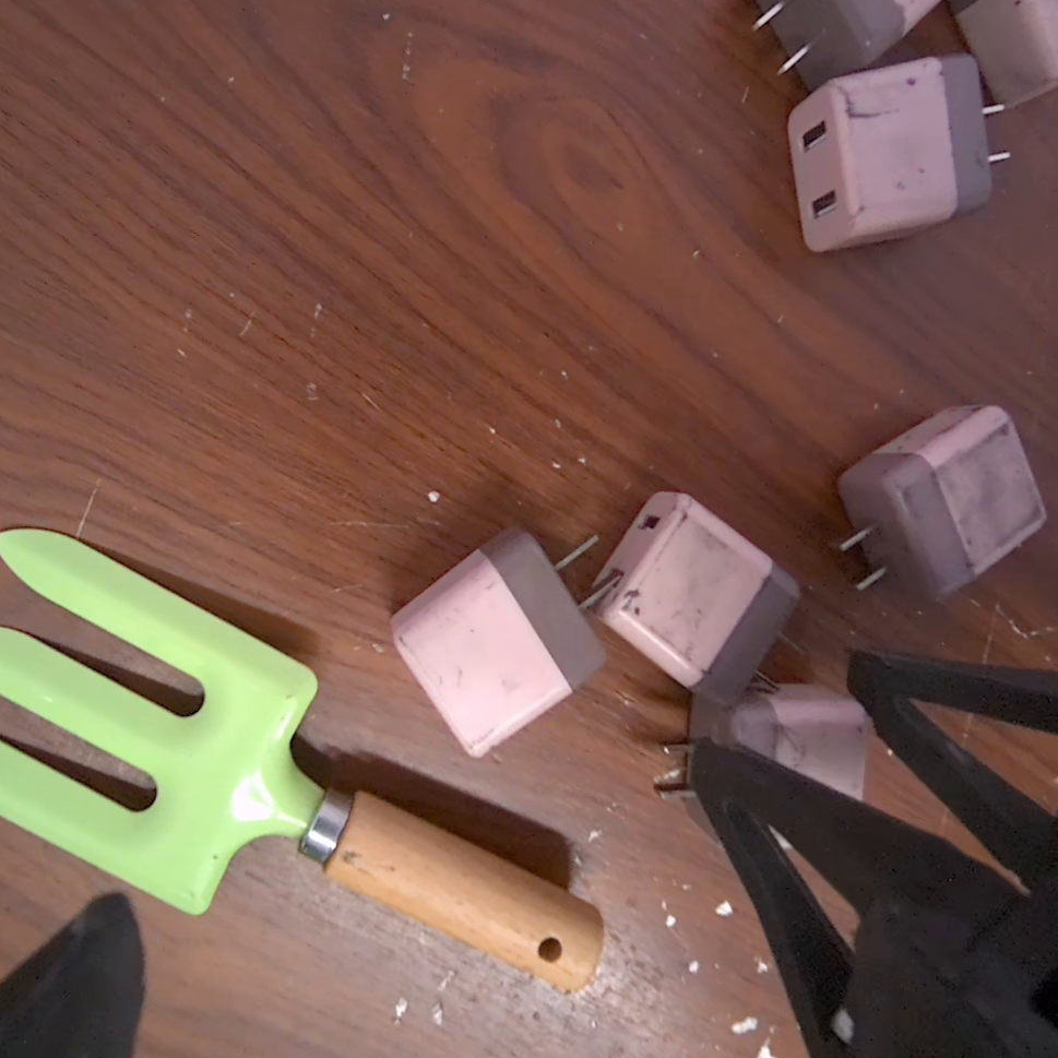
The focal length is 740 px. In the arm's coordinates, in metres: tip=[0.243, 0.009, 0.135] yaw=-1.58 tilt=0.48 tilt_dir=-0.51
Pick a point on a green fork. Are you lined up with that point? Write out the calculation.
Green fork: pixel (238, 793)
Where the gripper would land: (388, 645)
Error right in the image ≈ -0.041 m
Error up in the image ≈ -0.030 m
Image right, in the arm's axes = (cos(yaw), sin(yaw)) = (cos(-1.58), sin(-1.58)) = (-0.009, -1.000)
Image up, in the arm's axes = (-sin(yaw), cos(yaw)) = (1.000, -0.009)
Move = error right × image right + error up × image up = -0.041 × (-0.009, -1.000) + (-0.030) × (1.000, -0.009) = (-0.030, 0.041) m
New position = tip + move = (0.243, 0.009) + (-0.030, 0.041) = (0.213, 0.050) m
Distance to move = √((-0.030)² + 0.041²) = 0.051 m
Lined up (within 0.02 m)? 0.051 ≥ 0.02, so no
